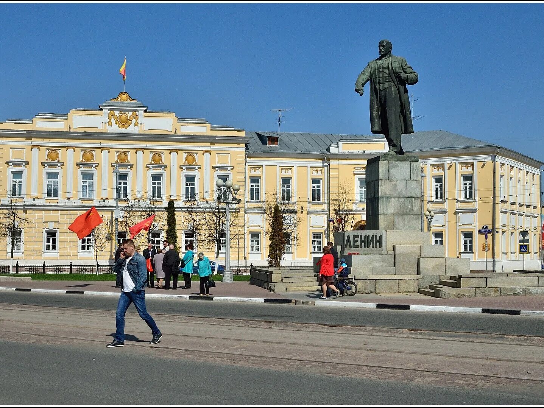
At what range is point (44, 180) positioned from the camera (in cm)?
5898

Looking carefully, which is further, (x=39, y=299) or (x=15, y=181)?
(x=15, y=181)

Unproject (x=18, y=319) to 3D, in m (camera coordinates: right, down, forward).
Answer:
(-5.67, 2.58, 15.27)

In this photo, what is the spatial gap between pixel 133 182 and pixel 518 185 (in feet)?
115

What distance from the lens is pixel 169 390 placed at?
758 centimetres

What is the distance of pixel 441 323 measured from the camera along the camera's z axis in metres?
14.7

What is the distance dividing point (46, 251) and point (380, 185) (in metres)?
43.2

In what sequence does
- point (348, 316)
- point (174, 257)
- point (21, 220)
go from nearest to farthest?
point (348, 316) → point (174, 257) → point (21, 220)

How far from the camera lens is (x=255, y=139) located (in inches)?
2647

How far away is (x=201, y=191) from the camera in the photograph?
60.8 m

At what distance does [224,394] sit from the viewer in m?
7.35

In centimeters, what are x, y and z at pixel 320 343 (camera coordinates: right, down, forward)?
(81, 234, 1143)

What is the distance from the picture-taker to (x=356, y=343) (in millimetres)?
11389

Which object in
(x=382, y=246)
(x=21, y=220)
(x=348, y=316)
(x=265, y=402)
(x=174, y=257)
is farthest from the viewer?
(x=21, y=220)

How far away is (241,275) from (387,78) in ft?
75.7

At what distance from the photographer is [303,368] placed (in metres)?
9.14

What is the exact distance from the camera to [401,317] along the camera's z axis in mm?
16005

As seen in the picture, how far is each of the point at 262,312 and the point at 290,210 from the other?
148 feet

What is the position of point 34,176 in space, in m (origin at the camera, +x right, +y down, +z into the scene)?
(-20.52, -2.40, 58.85)

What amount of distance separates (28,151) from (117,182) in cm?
803

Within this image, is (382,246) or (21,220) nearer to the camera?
(382,246)

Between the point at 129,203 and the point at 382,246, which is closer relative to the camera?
the point at 382,246

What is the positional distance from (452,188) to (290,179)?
14.7m
